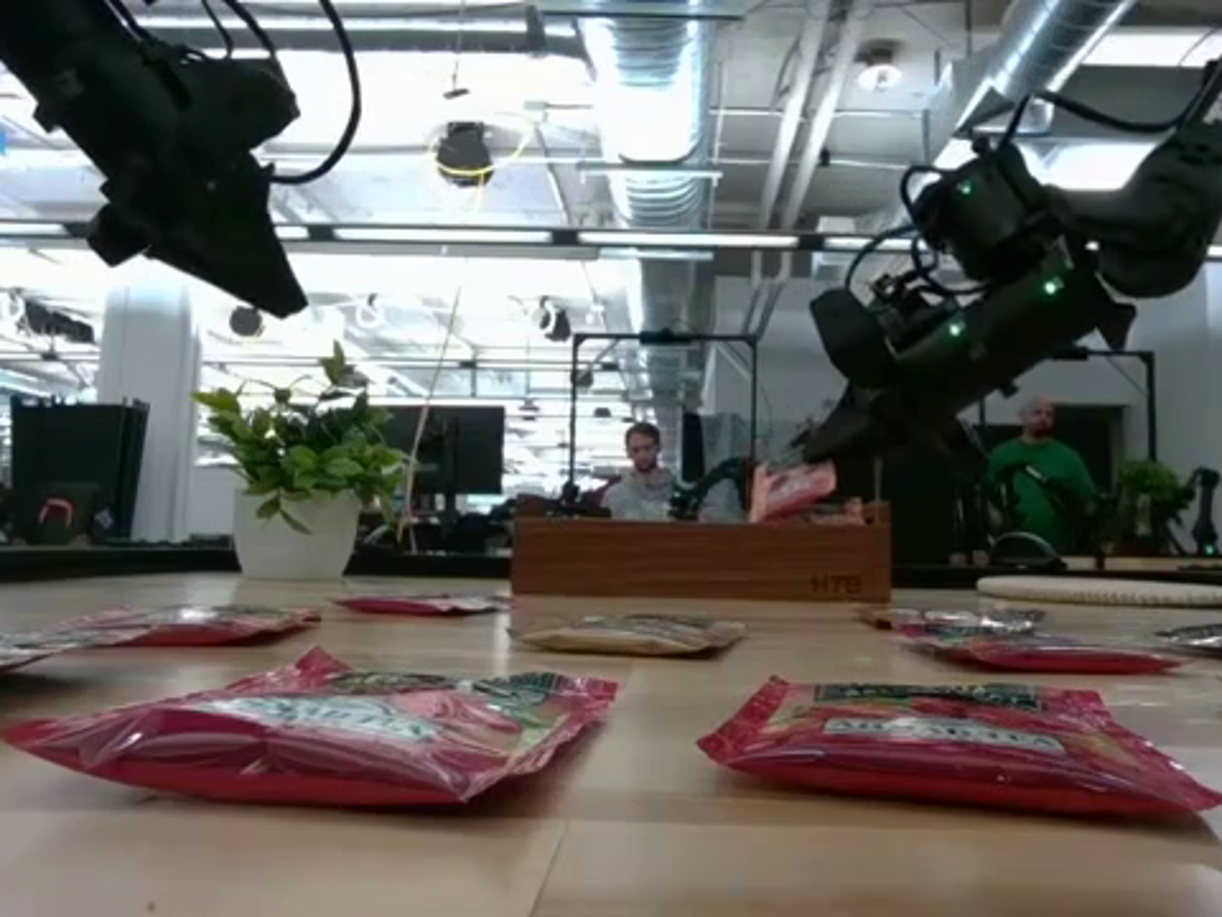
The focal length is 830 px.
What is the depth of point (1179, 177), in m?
0.456
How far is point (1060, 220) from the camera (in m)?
0.479
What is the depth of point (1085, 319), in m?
0.487
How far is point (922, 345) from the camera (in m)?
0.527
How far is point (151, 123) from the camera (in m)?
0.410
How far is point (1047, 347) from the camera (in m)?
0.500
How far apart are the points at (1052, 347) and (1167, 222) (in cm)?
8.9
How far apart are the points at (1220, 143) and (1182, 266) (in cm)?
6.9
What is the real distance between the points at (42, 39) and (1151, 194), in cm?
56.4
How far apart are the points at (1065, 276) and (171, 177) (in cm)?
47.4
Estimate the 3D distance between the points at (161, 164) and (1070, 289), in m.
0.478
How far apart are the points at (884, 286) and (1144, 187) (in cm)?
15.5
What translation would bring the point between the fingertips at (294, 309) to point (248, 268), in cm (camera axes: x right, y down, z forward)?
-0.9, -1.6, -3.4
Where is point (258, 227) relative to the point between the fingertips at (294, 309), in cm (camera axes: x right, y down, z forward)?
-0.6, -3.9, -3.0
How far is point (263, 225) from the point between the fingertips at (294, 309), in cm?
5.0
